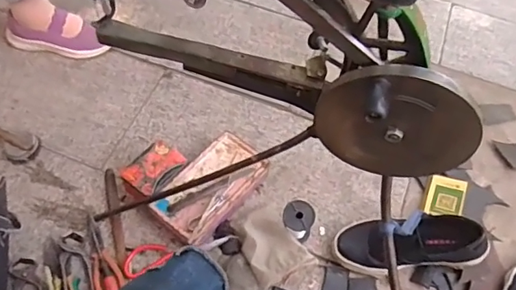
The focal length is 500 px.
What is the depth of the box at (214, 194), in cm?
102.1
